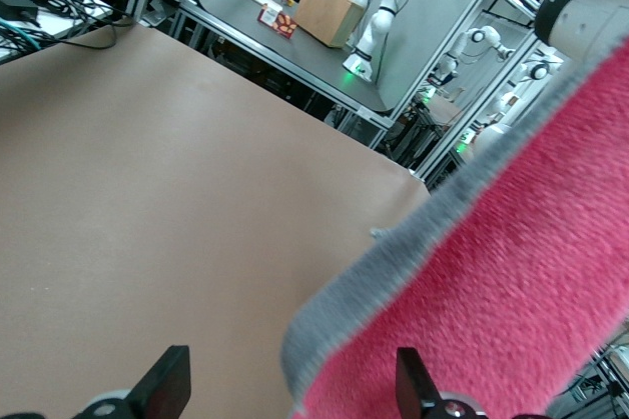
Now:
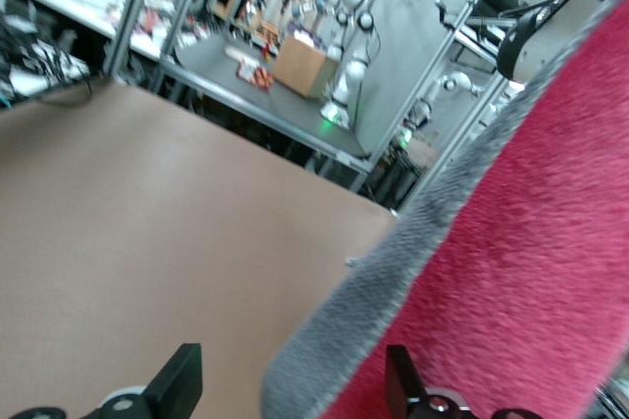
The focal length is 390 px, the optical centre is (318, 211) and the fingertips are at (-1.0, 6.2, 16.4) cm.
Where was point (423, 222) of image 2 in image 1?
[450, 197]
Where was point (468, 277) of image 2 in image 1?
[485, 253]
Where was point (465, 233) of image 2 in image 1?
[488, 216]
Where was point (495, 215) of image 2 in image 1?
[517, 200]
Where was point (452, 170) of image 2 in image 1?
[481, 153]
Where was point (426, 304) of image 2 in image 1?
[442, 277]
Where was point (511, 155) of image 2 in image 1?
[538, 146]
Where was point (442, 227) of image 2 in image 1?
[465, 201]
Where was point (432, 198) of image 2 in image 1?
[461, 178]
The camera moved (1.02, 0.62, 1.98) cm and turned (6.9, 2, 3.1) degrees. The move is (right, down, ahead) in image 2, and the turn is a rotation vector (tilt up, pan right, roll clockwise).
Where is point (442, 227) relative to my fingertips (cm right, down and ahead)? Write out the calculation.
Match in image 1: (465, 201)
Lens distortion: small
Without the rotation = (465, 201) rotated by (-6.9, -2, -3.1) degrees = (451, 240)
Disparity in y = 240 - 227 = 13 px
Pixels from centre = 240 - 211 = 29 px
Depth = (focal length * move down - pixels from centre * move ahead) / disparity = (390 * 0.62 - 29 * 1.98) / 13 = (241.8 - 57.42) / 13 = 184.38 / 13 = 14.2 cm
Right of the camera = (x - centre x) * depth / focal length = (442 - 318) * 14.2 / 390 = 4.5 cm
Down from the camera = (y - centre y) * depth / focal length = (227 - 211) * 14.2 / 390 = 0.6 cm
Offset = (right, down, depth) - fingertips = (4.5, 0.6, 14.2) - (-1.0, 6.2, 16.4) = (5.5, -5.6, -2.2) cm
Between the fingers? no
